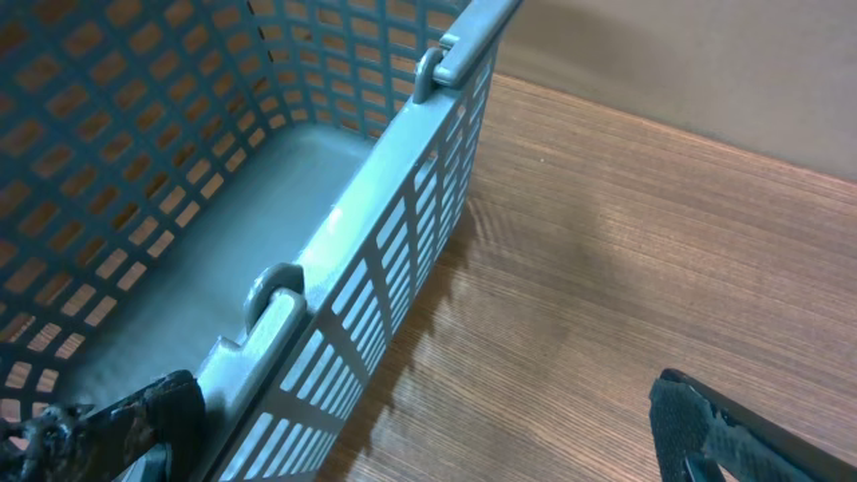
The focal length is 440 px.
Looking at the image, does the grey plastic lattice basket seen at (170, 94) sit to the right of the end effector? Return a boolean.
False
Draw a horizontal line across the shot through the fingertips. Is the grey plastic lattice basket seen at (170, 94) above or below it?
Above
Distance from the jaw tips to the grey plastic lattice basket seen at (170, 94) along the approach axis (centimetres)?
30.0
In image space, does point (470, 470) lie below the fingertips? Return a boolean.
True
